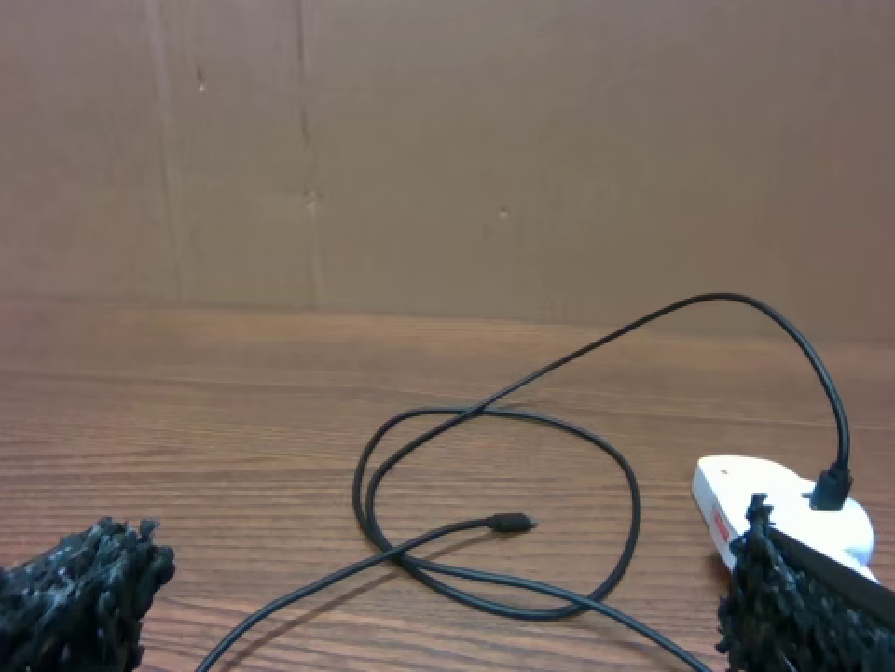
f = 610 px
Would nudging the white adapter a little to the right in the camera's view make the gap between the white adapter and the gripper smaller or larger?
Larger
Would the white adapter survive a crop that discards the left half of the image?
Yes
